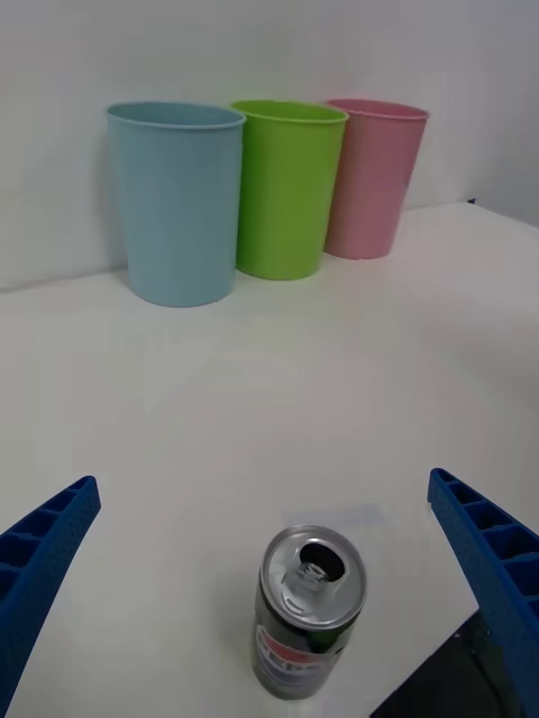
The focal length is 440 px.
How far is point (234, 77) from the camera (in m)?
0.612
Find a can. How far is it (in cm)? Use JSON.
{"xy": [309, 611], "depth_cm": 20.3}
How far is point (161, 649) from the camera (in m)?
0.275
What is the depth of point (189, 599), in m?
0.300
